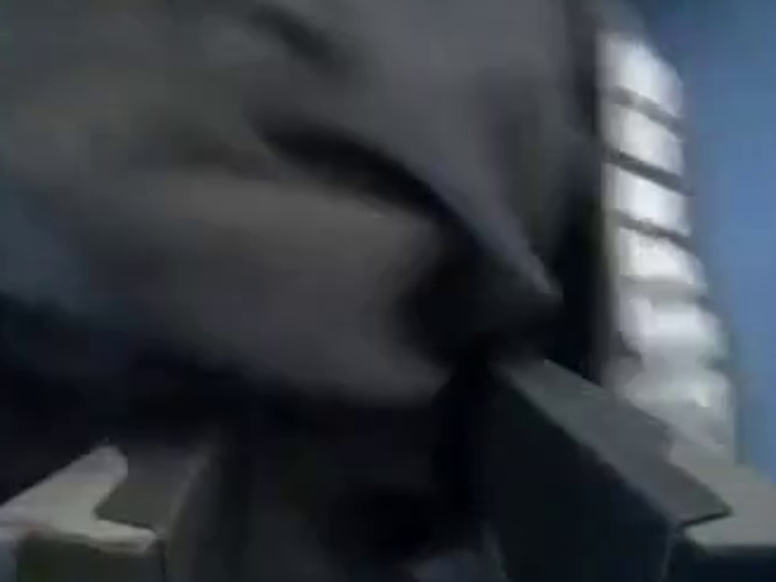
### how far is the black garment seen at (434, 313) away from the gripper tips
Approximately 22 millimeters.

